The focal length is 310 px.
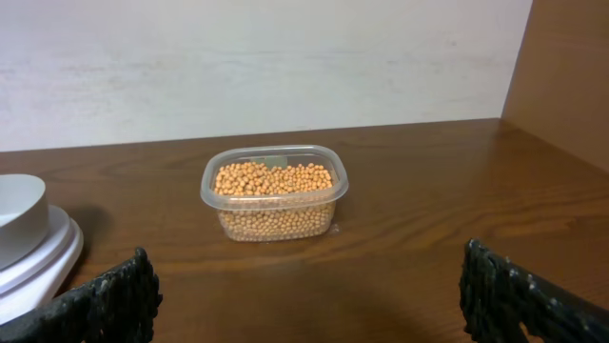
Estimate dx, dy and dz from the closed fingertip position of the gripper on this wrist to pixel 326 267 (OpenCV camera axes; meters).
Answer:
(0.027, 0.067, 0.229)

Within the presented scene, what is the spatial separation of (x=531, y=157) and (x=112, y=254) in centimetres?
65.7

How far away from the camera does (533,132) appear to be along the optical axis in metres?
0.632

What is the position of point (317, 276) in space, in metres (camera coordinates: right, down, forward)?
(0.016, 0.109, 0.313)

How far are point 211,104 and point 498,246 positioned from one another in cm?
50.3

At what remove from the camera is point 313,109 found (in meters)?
0.624

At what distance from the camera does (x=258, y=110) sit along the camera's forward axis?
60.4 centimetres

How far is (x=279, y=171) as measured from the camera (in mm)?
388

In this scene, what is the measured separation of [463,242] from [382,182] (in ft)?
0.482

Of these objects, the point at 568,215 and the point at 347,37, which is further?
the point at 347,37

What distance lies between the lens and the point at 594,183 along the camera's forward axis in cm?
46.5

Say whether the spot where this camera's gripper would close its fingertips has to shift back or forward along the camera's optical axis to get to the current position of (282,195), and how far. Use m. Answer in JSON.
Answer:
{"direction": "forward", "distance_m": 0.215}

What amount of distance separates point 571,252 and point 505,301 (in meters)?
0.373

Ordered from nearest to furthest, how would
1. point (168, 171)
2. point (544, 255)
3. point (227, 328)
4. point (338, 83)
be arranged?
point (227, 328)
point (544, 255)
point (168, 171)
point (338, 83)

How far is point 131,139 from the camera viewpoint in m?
0.587

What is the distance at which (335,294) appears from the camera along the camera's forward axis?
0.294m

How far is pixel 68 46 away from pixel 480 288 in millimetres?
639

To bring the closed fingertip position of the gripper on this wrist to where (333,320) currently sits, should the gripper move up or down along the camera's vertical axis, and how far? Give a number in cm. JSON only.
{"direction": "down", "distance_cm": 9.7}

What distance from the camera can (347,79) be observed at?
1.993 ft

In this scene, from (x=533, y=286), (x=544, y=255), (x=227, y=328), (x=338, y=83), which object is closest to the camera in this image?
(x=533, y=286)

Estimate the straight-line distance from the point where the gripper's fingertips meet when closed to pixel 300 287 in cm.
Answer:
22.2

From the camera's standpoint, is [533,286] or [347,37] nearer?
[533,286]

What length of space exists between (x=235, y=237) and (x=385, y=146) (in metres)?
0.349

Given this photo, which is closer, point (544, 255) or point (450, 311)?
point (450, 311)

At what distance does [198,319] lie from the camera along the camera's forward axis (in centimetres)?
27.2

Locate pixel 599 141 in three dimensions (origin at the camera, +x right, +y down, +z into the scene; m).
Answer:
(0.499, -0.047, 0.513)

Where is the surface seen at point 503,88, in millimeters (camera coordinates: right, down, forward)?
(452, -182, 683)
